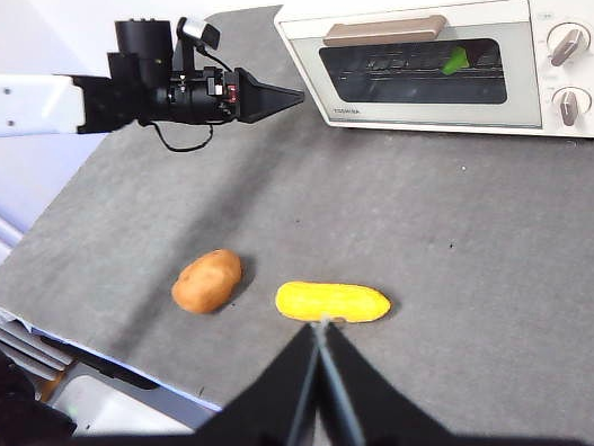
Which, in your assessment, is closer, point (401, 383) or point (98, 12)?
point (401, 383)

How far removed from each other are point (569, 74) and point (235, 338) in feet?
1.510

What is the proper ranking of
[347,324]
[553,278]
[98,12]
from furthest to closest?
[98,12], [347,324], [553,278]

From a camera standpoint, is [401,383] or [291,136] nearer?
[401,383]

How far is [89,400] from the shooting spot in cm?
65.6

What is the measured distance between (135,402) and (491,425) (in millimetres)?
414

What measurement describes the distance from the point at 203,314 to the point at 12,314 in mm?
375

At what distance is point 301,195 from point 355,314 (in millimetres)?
238

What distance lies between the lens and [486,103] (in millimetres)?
572

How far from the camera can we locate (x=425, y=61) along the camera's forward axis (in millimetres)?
578

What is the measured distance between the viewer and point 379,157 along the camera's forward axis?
0.695 m

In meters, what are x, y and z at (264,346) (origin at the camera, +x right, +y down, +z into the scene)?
(-0.038, 0.144, 0.590)

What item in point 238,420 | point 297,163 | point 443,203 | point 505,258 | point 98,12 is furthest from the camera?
point 98,12

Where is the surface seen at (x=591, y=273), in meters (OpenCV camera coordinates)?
(0.283, 0.048, 0.477)

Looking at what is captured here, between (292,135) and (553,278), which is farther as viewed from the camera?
(292,135)

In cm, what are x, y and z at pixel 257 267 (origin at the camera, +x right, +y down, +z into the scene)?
(-5.2, 5.9, 66.8)

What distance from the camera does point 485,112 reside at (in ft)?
1.907

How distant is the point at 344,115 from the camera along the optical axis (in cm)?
71.1

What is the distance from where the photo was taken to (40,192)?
5.159 ft

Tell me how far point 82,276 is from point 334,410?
795 mm

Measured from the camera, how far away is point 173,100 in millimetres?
602

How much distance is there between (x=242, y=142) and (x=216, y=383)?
1.355ft

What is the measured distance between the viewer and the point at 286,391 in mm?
92
